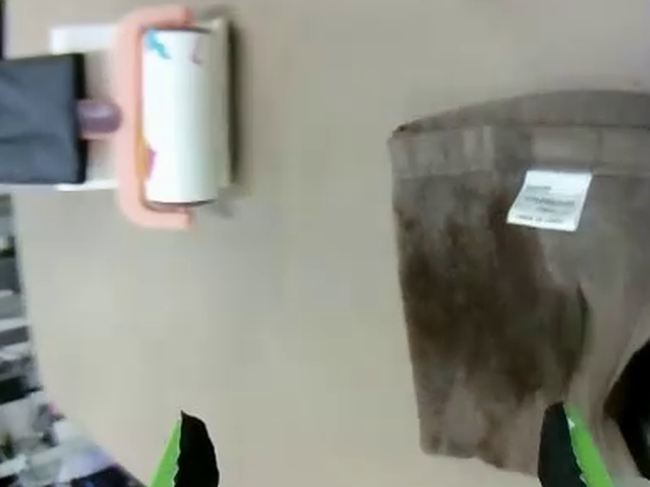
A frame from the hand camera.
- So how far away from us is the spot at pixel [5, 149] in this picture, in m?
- Maybe 0.36 m.
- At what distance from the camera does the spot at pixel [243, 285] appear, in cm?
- The camera is 40 cm from the spot at pixel [243, 285].
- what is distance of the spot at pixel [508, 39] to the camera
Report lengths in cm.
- It's 25 cm away.
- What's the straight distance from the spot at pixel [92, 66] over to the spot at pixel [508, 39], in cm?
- The distance is about 26 cm.
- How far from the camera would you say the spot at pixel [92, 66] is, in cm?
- Estimated at 36 cm.
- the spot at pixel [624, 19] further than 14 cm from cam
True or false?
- true
